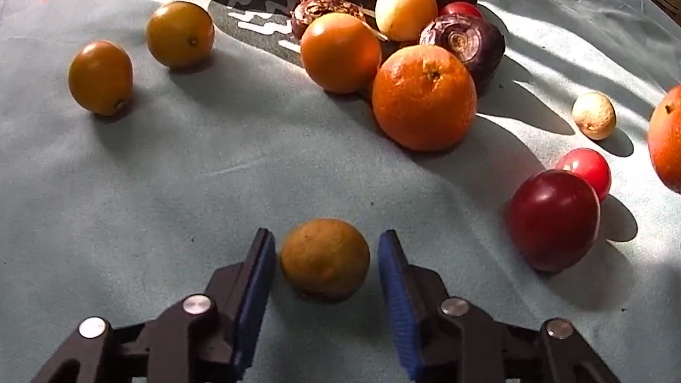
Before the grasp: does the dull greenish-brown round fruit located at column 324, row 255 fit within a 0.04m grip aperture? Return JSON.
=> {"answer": true}
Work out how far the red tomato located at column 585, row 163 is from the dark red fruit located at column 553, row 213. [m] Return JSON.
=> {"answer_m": 0.05}
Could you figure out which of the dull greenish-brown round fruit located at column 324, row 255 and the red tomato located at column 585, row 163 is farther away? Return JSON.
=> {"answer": "red tomato"}
